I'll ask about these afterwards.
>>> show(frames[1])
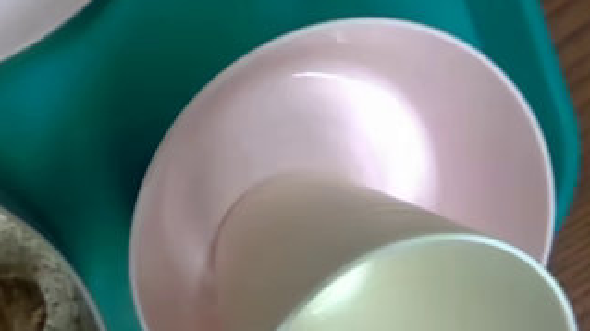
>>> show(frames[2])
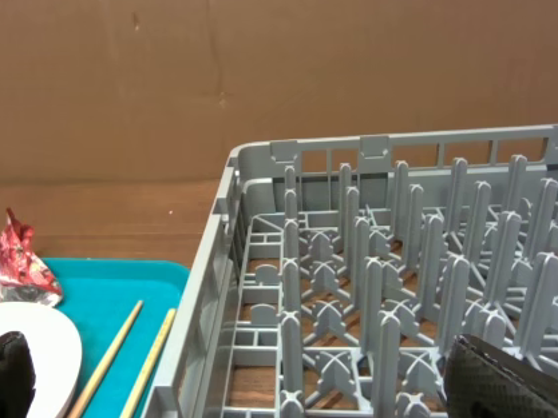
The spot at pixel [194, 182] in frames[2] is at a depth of 64 cm.
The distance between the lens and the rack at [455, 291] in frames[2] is 29 cm.
